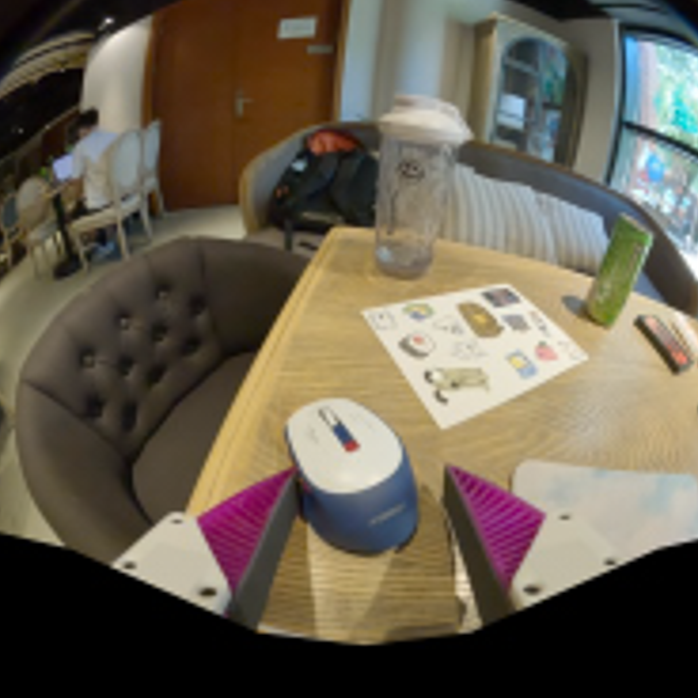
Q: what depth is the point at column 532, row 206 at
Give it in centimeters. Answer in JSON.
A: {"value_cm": 104.1}
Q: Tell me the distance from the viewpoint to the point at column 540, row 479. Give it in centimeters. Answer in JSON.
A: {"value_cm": 19.9}
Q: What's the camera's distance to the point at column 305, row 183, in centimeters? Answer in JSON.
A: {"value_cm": 103.5}
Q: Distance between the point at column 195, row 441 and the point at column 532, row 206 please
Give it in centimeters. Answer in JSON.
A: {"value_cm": 130.5}
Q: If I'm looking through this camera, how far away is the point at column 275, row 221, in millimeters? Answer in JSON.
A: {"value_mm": 1058}
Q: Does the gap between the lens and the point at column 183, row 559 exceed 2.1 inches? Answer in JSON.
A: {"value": true}
